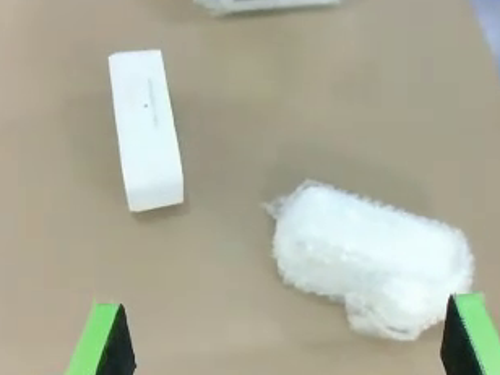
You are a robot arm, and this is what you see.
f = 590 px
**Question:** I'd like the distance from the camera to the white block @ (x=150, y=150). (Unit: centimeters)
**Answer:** Close to 46.4 cm.

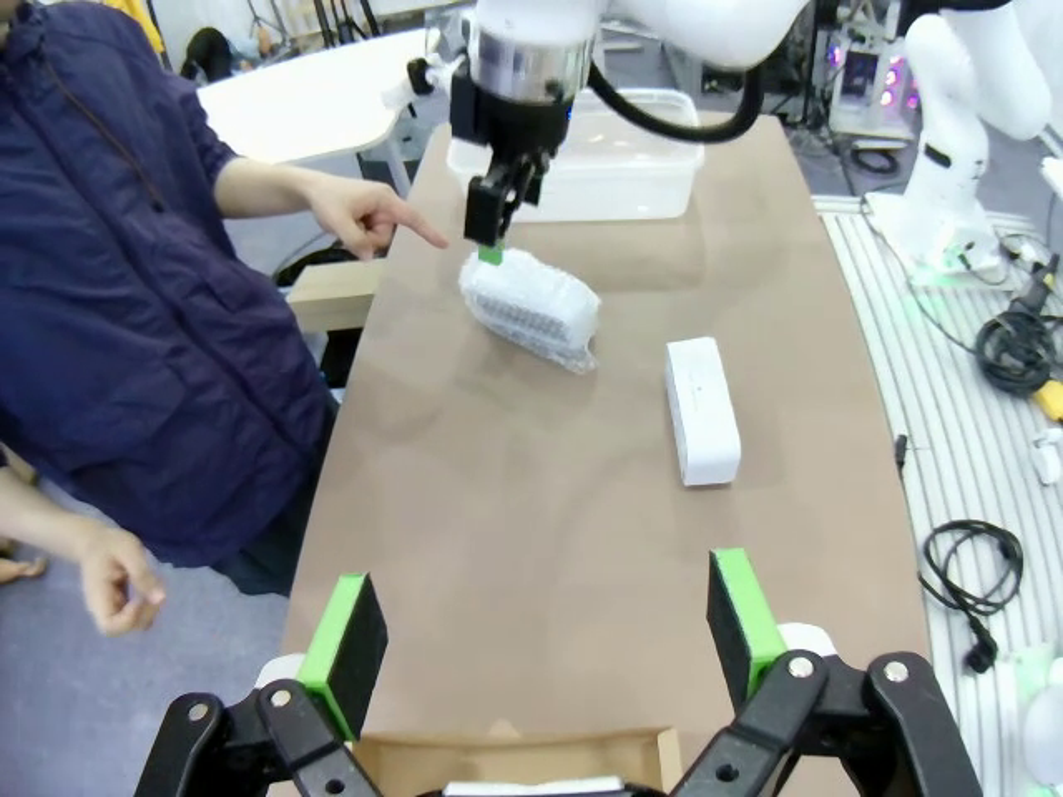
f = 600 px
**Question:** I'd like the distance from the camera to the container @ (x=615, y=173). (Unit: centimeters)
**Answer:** Close to 69.4 cm.

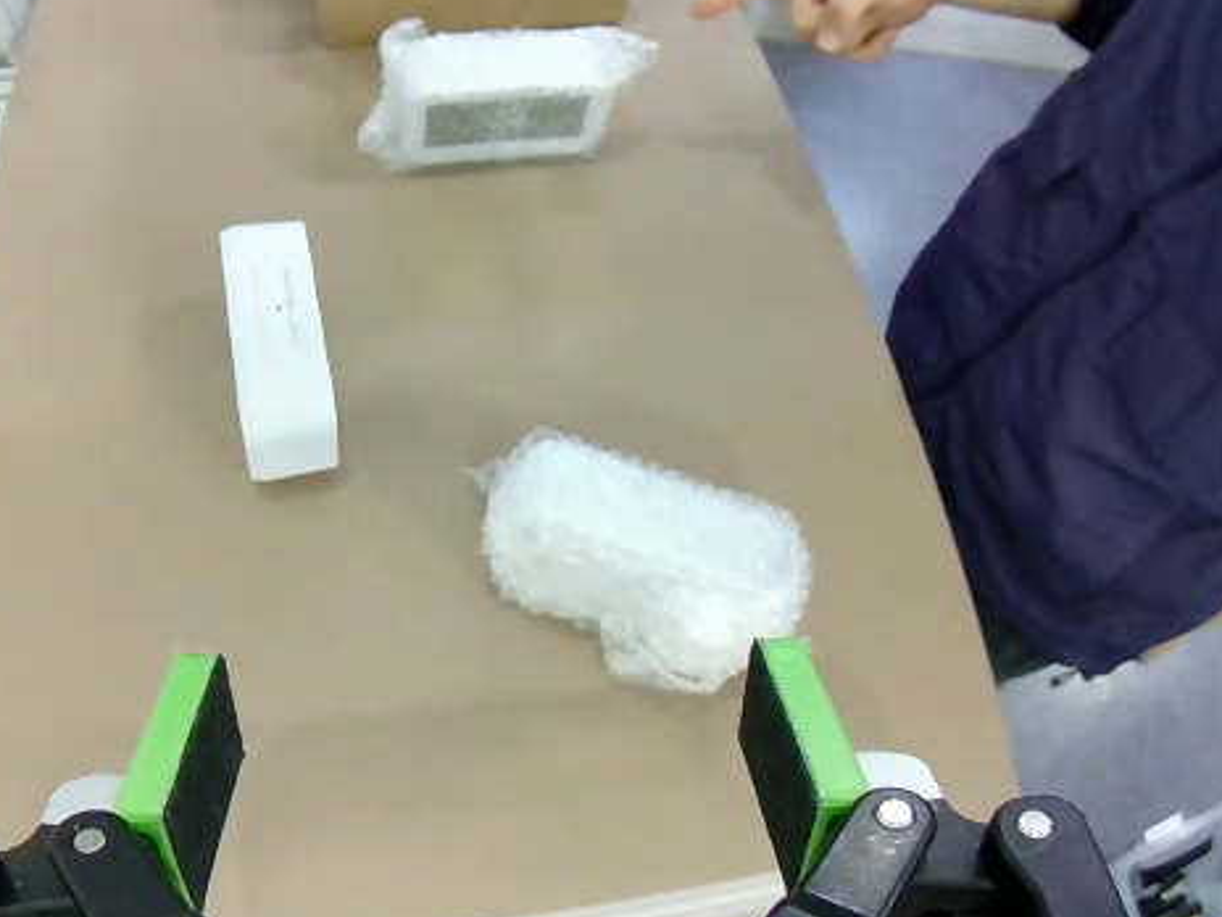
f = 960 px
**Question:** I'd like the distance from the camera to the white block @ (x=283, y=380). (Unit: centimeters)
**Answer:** Close to 46.7 cm.

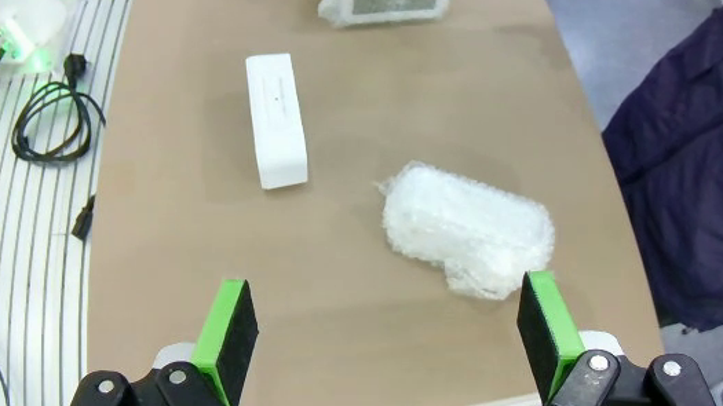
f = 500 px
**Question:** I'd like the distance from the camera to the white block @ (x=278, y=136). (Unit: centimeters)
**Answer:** Close to 46.7 cm.

